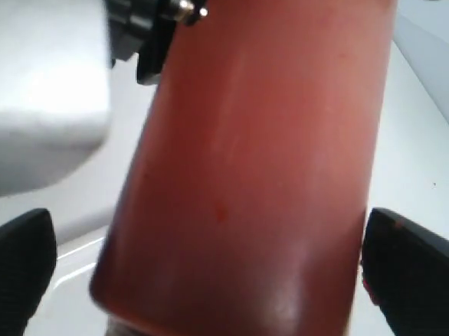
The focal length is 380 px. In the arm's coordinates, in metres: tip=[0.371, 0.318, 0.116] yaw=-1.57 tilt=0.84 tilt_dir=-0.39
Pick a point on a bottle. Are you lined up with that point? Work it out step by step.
Bottle: at (249, 172)
Going straight down, the gripper lands at: (208, 254)
Error right in the image: about -0.007 m, after correcting for the viewing angle (in raw pixels, the point is right of the landing spot)
Error up in the image: about 0.014 m
Image right, in the arm's axes = (cos(yaw), sin(yaw)) = (cos(-1.57), sin(-1.57)) = (0.001, -1.000)
Image up, in the arm's axes = (-sin(yaw), cos(yaw)) = (1.000, 0.001)
Move = error right * image right + error up * image up = -0.007 * (0.001, -1.000) + 0.014 * (1.000, 0.001) = (0.014, 0.007) m
Goal = tip + move = (0.371, 0.318) + (0.014, 0.007) = (0.385, 0.325) m
Distance to move = sqrt(0.014^2 + 0.007^2) = 0.016 m
Lined up (within 0.02 m)? 0.016 < 0.02, so yes
